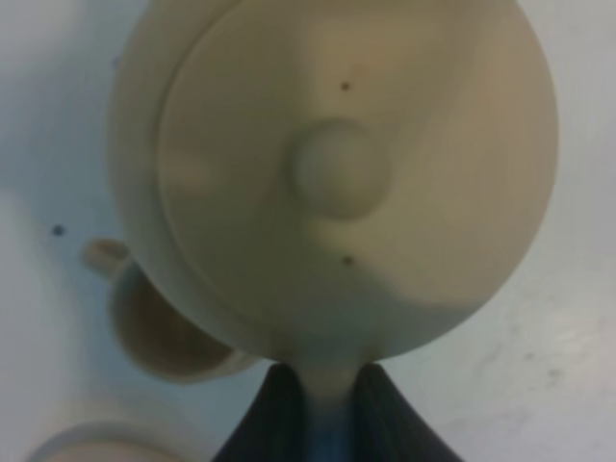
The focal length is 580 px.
Depth of pixel column 176, row 444 from the viewer?
=> Around 0.272 m
Give me the range from the camera to pixel column 577, row 116.
=> Around 0.228 m
Tell me which of pixel column 610, row 105 and pixel column 24, row 250 is more distant from the lens.
=> Pixel column 24, row 250
